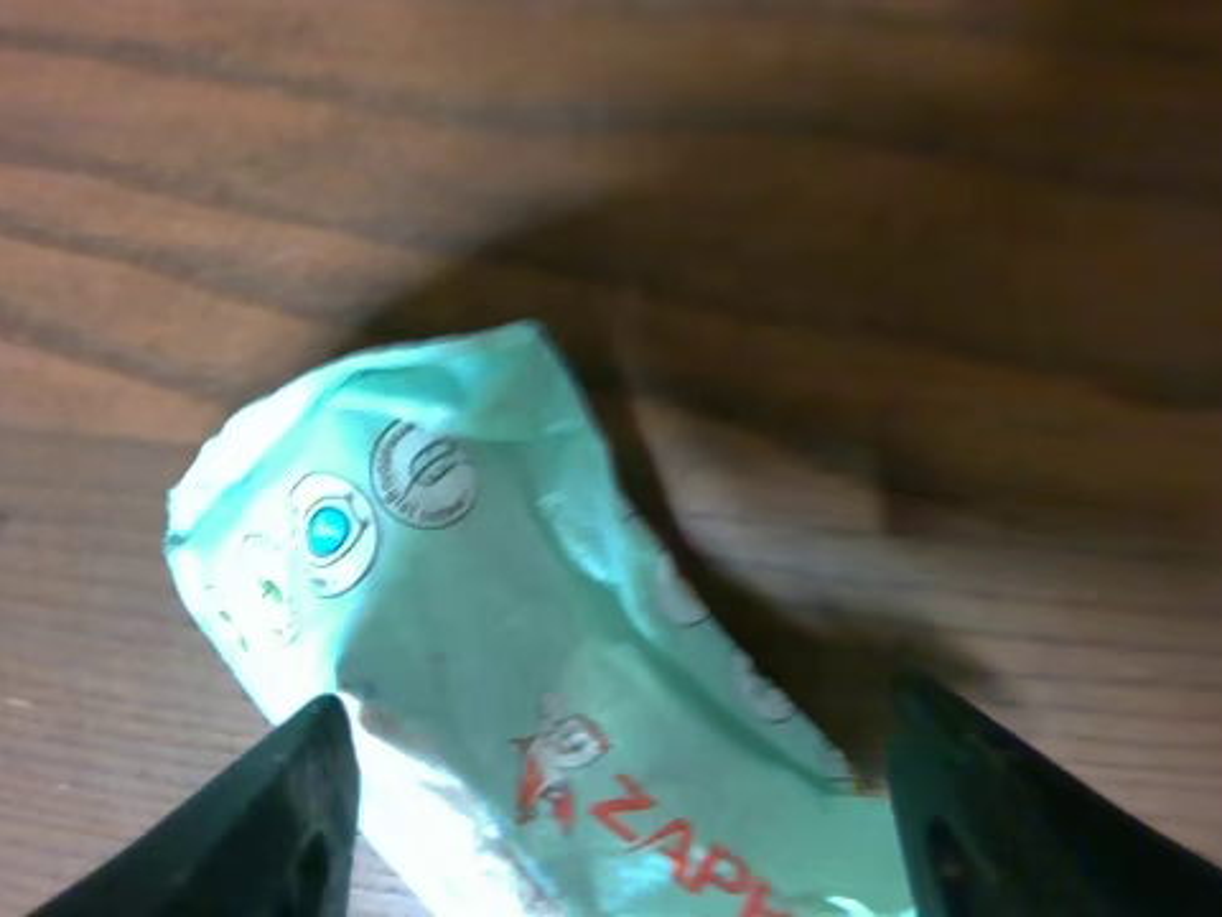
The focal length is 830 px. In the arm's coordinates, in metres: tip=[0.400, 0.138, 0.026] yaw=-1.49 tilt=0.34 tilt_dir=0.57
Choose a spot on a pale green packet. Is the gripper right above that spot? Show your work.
Pale green packet: at (423, 571)
Where the gripper would land: (605, 740)
Offset right in the image ≈ -0.021 m
Offset up in the image ≈ 0.021 m
Image right, in the arm's axes = (cos(yaw), sin(yaw)) = (cos(-1.49), sin(-1.49)) = (0.081, -0.997)
Image up, in the arm's axes = (-sin(yaw), cos(yaw)) = (0.997, 0.081)
Move = offset right × image right + offset up × image up = -0.021 × (0.081, -0.997) + 0.021 × (0.997, 0.081) = (0.019, 0.023) m
New position = tip + move = (0.400, 0.138) + (0.019, 0.023) = (0.419, 0.161) m
Distance to move = √(0.019² + 0.023²) = 0.030 m
Lined up (within 0.02 m)? 0.030 ≥ 0.02, so no
